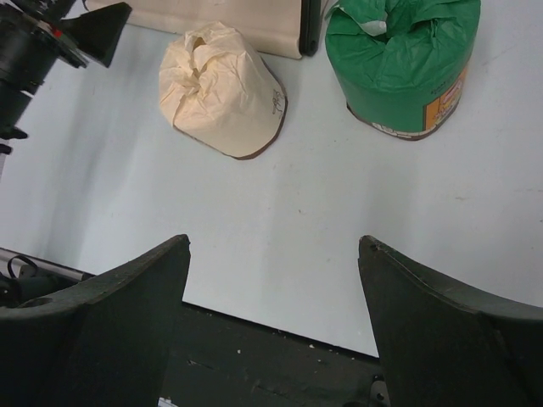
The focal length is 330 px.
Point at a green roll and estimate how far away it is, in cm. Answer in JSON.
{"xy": [400, 52], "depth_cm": 23.6}
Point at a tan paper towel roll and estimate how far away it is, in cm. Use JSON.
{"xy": [221, 97], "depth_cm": 31.0}
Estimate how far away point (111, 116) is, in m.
0.548
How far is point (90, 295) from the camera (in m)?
0.080
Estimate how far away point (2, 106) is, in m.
0.342
